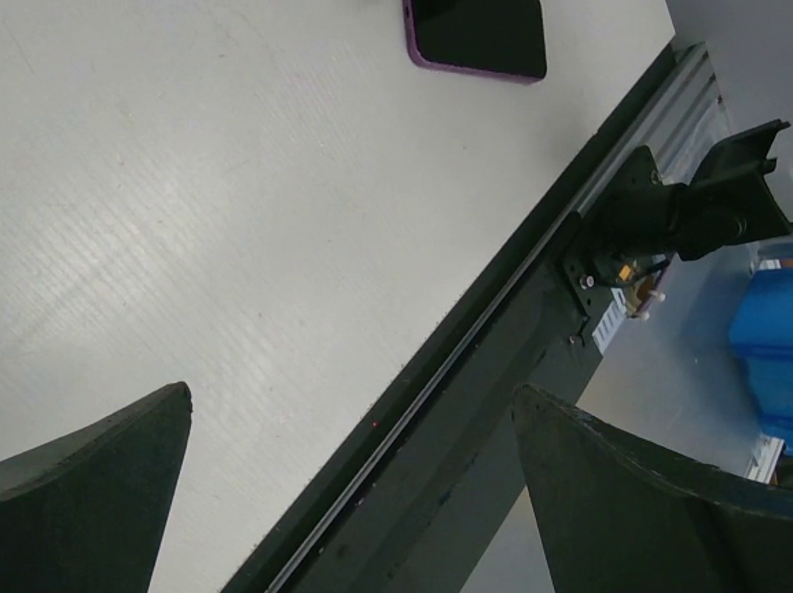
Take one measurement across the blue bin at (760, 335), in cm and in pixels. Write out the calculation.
Real span ≈ 20.9 cm
Opposite edges: (761, 272), (761, 420)
Span in the image = 420 - 272 = 148 px
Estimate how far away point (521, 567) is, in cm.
46.0
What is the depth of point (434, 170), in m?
0.39
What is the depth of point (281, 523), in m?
0.33
